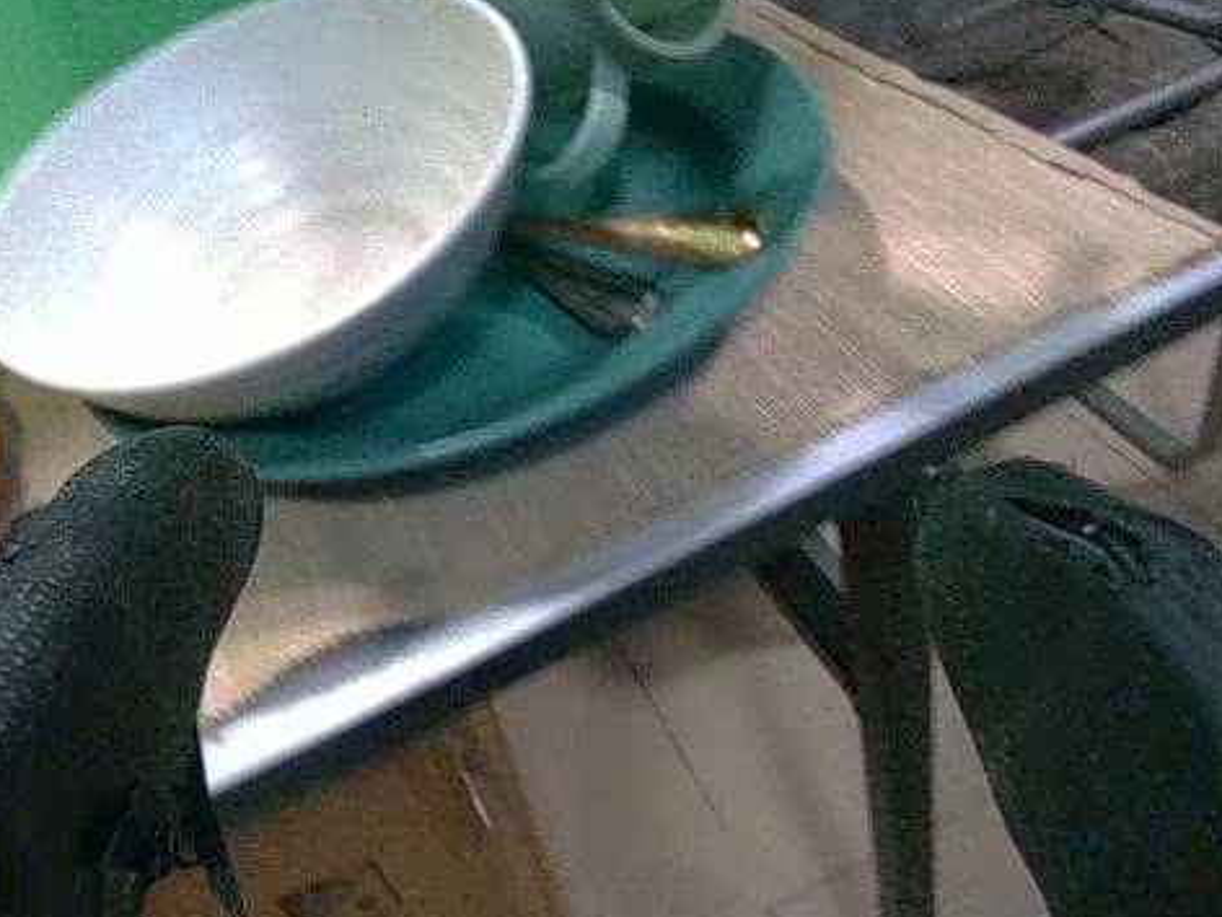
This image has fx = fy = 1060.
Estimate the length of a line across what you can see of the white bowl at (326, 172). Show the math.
Physical size ≈ 14.4 cm
Endpoints: (4, 367), (528, 52)
Size in the image = sqrt((528 - 4)^2 + (367 - 52)^2) = 611 px
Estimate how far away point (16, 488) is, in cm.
30.4
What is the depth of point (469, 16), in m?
0.280
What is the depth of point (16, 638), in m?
0.063
